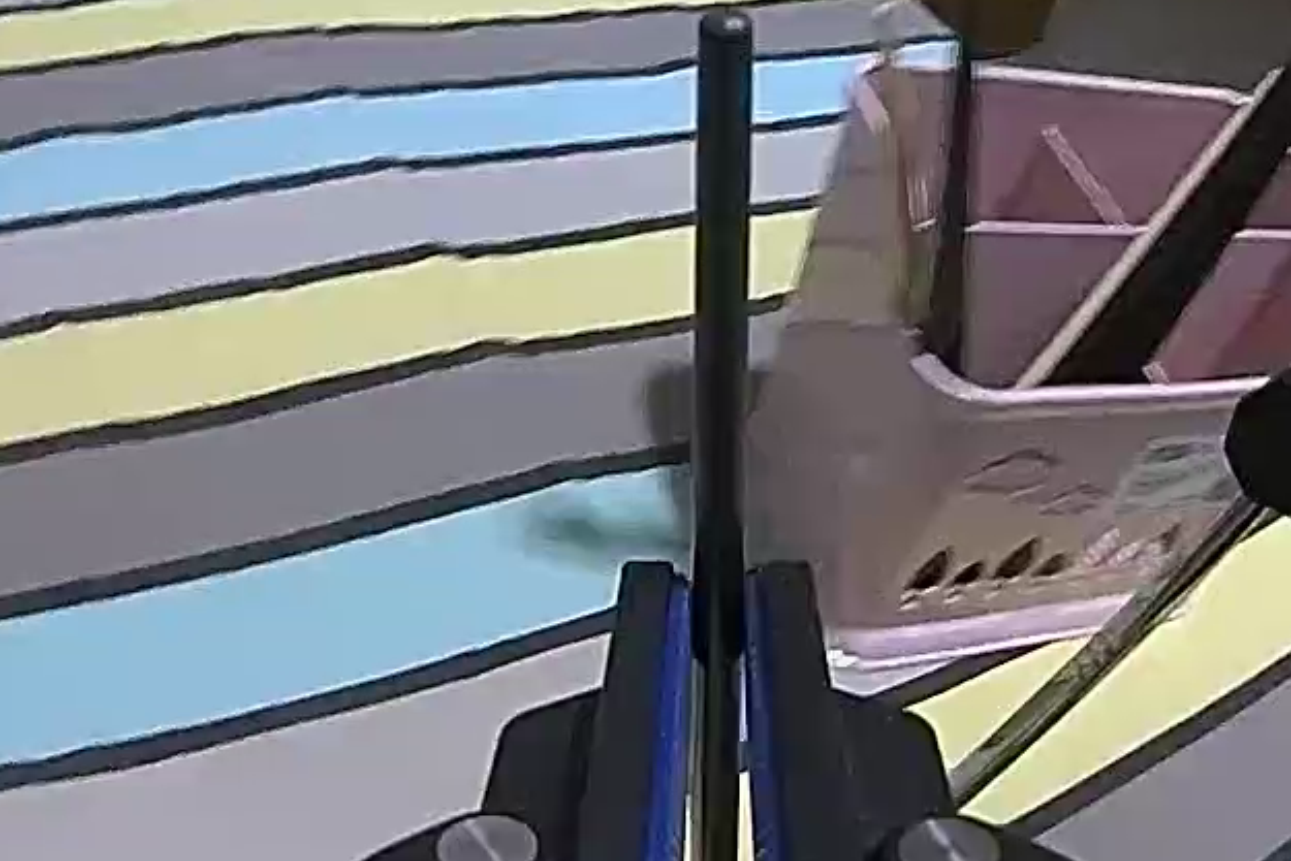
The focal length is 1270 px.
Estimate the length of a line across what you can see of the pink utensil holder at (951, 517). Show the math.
Real size ≈ 17.1 cm
Edges: (1027, 642), (1087, 78)
Apparent size = √((1087 - 1027)² + (642 - 78)²) = 567 px
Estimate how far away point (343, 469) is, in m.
0.358
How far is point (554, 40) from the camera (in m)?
0.569
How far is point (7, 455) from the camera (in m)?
0.326
